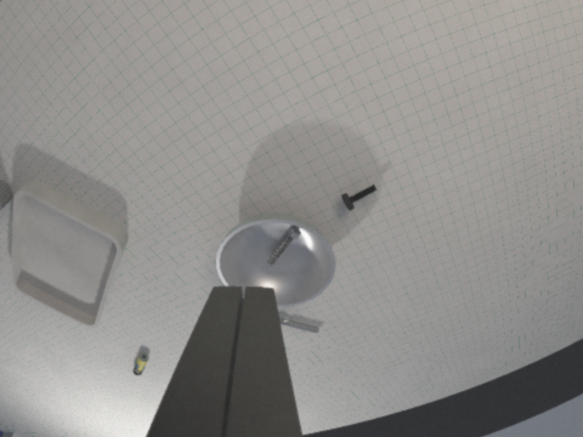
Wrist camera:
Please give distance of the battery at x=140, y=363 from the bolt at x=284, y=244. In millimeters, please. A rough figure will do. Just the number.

285

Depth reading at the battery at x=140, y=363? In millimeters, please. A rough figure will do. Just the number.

413

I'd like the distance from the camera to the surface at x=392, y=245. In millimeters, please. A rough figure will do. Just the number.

313

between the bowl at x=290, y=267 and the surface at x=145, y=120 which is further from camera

bowl at x=290, y=267

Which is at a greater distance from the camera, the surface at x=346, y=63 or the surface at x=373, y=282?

surface at x=373, y=282

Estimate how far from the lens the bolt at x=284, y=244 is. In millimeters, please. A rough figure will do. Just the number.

295

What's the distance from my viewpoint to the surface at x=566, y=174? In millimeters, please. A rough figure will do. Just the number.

262

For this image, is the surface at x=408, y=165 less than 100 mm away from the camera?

No.

